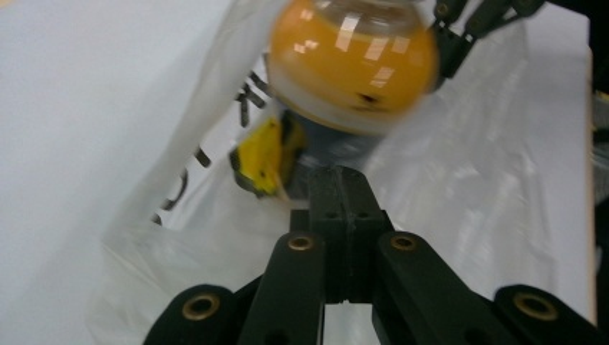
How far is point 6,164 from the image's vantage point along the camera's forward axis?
0.197 metres

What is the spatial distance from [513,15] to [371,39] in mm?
117

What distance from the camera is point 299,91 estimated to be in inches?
4.21

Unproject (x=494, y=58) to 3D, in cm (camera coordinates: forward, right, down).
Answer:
(31.5, 19.3, -11.7)

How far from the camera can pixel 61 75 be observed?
23.5 cm

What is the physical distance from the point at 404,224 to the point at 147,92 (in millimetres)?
214

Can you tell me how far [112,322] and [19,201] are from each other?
0.097 metres

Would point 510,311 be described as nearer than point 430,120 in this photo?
Yes

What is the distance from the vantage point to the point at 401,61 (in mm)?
100

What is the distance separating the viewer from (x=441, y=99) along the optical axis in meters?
0.275

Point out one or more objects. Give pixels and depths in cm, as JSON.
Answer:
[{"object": "bottle", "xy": [351, 65], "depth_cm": 9.9}]

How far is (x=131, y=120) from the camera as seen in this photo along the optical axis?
225mm

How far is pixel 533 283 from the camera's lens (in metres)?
0.205

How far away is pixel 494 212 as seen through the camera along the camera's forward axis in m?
0.227

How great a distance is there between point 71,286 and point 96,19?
225 millimetres

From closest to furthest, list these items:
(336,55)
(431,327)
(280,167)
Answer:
1. (431,327)
2. (336,55)
3. (280,167)

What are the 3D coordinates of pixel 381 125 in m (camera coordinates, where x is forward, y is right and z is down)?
(0.113, 0.028, -0.017)

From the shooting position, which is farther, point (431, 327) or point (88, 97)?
point (88, 97)
